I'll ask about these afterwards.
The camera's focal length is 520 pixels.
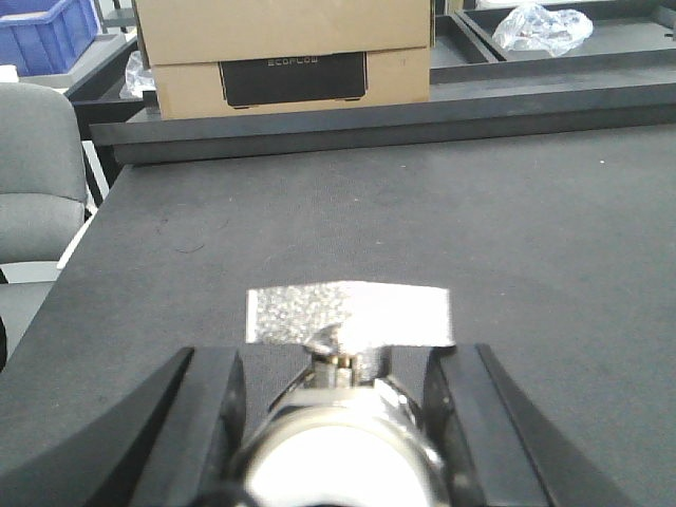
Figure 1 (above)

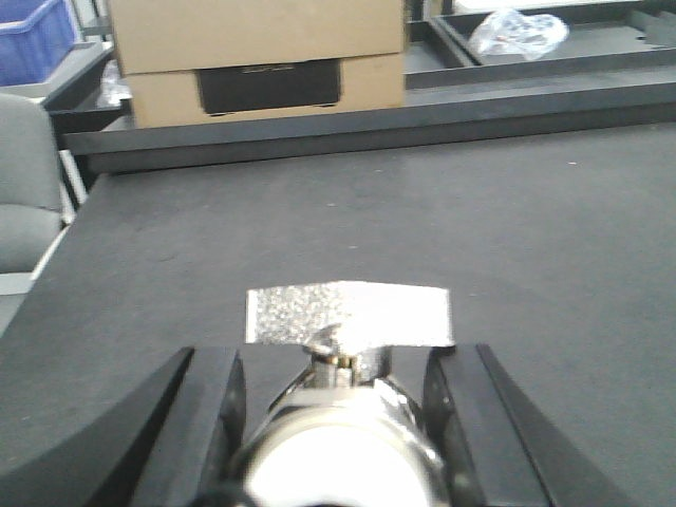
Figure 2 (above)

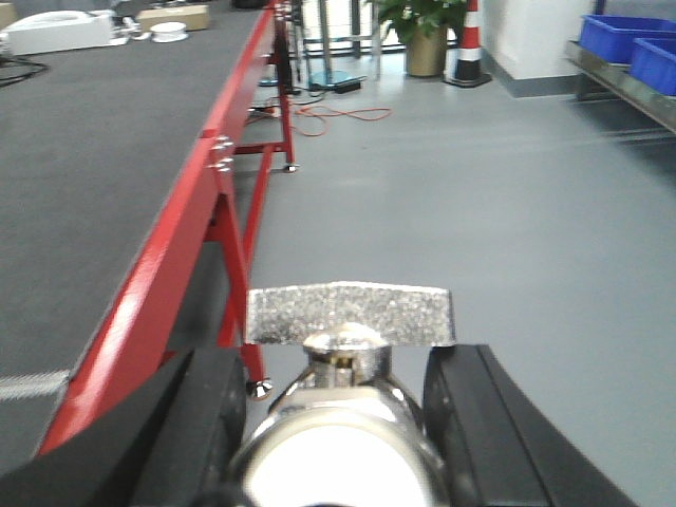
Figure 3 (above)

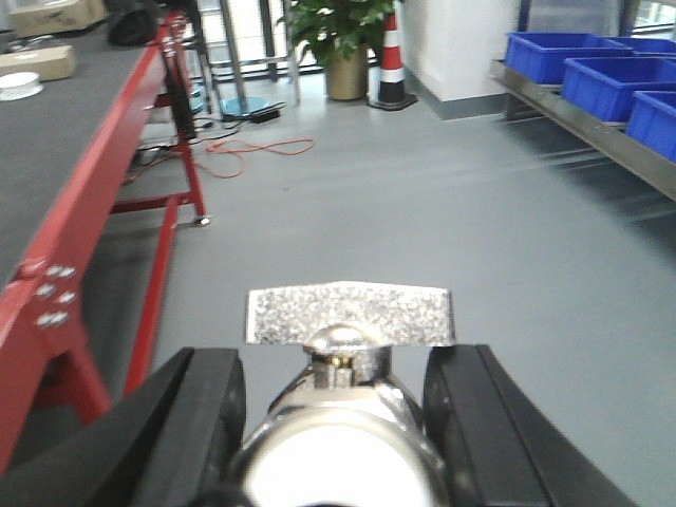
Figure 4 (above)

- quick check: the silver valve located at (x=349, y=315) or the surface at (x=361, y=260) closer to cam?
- The silver valve located at (x=349, y=315) is closer to the camera.
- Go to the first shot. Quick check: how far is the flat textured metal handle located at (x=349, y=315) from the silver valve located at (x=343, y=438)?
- Around 1 inch.
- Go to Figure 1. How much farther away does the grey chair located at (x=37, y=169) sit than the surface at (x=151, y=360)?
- By about 24 inches.
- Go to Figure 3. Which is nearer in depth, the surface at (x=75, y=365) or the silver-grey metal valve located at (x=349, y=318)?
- The silver-grey metal valve located at (x=349, y=318) is closer.
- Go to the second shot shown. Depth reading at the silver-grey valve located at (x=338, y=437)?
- Looks like 4 inches.
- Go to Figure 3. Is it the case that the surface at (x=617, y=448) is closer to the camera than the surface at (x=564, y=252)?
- yes
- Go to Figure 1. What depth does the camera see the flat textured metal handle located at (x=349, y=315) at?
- Looks like 4 inches.
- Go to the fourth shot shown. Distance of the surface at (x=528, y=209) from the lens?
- Around 88 inches.
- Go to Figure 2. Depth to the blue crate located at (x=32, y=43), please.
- Its depth is about 54 inches.
